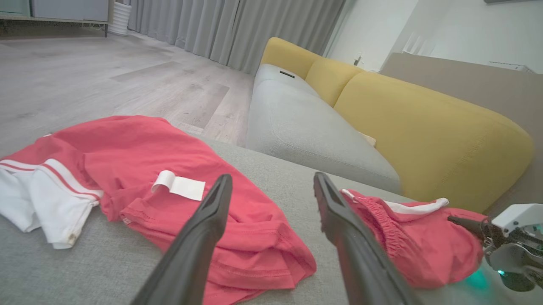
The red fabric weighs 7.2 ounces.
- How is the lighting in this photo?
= The scene is brightly and fairly evenly lit, with a slightly washed-out look.
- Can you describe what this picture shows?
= Dark gripper fingers reach over red and white fabric on a grey surface, with a sofa and curtains in the background and another gripper at the right.
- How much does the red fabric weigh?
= 7.2 ounces
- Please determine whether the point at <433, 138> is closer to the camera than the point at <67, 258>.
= no
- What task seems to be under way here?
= Handling clothing, perhaps folding it
